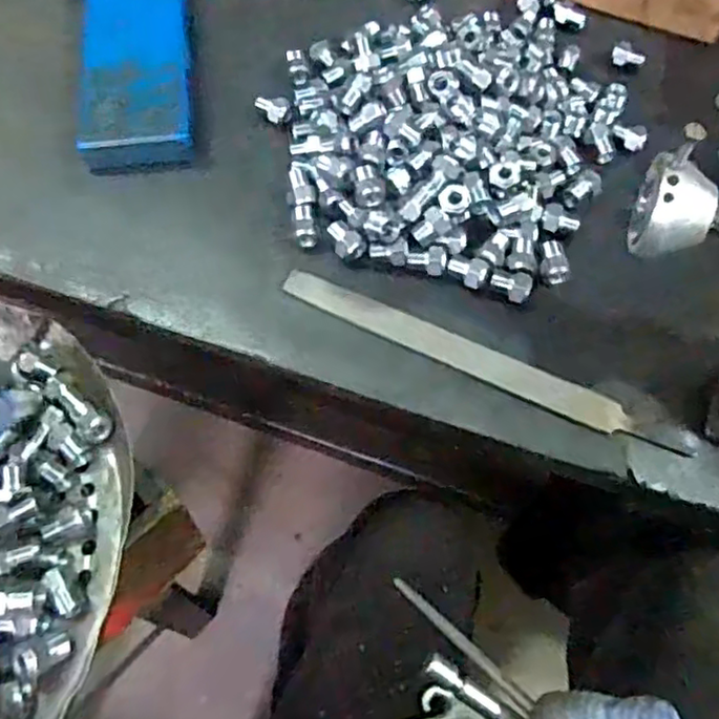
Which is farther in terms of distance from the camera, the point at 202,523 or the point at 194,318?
the point at 202,523

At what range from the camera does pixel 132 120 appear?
0.56 meters

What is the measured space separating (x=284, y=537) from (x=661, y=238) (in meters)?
0.79

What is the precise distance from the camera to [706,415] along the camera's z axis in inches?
18.72

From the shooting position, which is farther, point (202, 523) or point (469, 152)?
point (202, 523)

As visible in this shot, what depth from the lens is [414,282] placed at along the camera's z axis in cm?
52.0

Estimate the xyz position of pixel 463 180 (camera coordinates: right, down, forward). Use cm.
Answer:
(7.9, -13.7, 51.9)

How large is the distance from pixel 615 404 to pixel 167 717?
736 mm

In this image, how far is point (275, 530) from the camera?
1020mm

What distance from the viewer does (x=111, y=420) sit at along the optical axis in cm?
50.7

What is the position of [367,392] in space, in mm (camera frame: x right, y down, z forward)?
(6, 22, 493)

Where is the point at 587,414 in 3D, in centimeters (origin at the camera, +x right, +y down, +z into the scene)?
(15.6, 3.6, 47.7)

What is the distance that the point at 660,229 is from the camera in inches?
13.42

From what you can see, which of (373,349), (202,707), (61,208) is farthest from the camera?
(202,707)

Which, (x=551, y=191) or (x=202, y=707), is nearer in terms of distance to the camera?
(x=551, y=191)

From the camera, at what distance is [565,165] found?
558mm

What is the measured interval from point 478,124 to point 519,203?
7.2 centimetres

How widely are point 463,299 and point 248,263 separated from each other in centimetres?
16.7

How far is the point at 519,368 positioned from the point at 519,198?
0.13m

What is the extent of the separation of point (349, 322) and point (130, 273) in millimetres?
175

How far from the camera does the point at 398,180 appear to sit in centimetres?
52.5

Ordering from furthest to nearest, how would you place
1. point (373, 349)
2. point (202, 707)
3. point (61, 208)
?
point (202, 707) > point (61, 208) > point (373, 349)

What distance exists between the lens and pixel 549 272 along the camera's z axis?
1.683 feet
